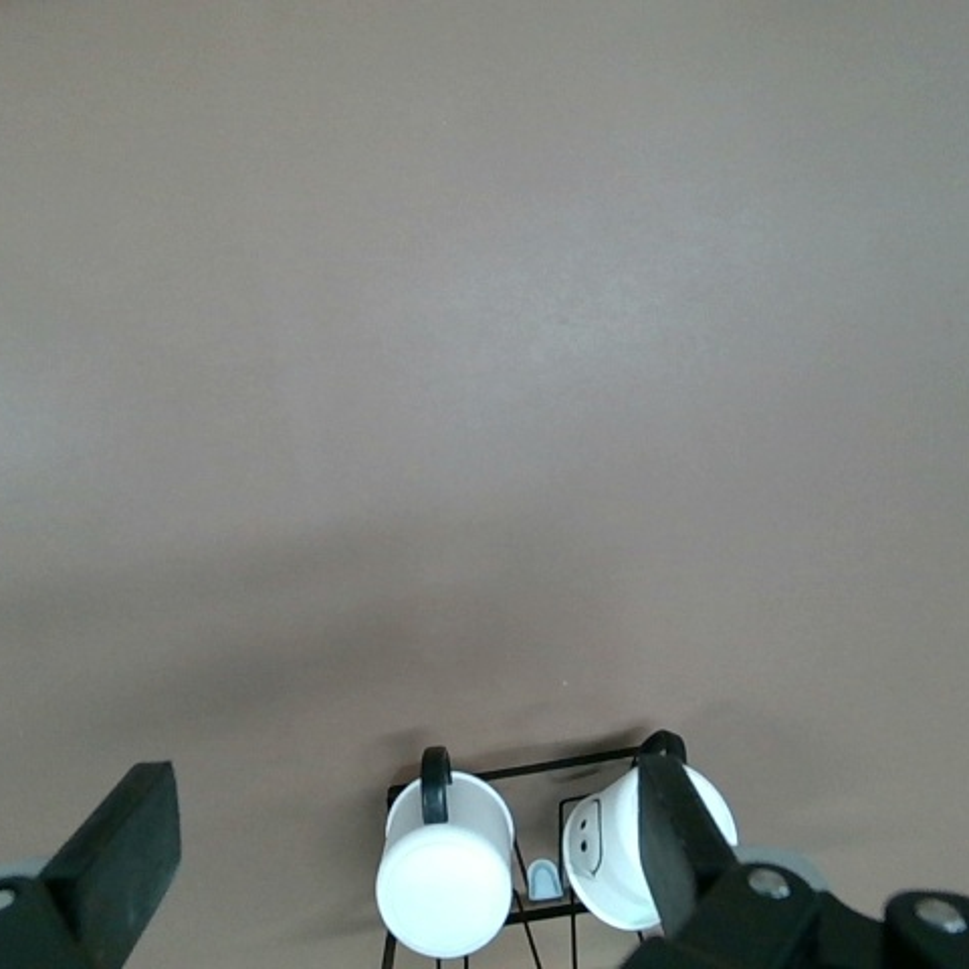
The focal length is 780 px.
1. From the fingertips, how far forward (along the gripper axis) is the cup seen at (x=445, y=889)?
Counting only the direction the gripper points, the cup seen at (x=445, y=889) is ahead of the jaw tips by 29.3cm.
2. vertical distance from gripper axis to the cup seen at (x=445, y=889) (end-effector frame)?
The TCP, moving up or down in the tool frame to center on the cup seen at (x=445, y=889), needs to go 22.4cm down.
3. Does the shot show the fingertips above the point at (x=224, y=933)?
Yes.
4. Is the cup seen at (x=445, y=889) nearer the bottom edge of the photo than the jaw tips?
Yes.
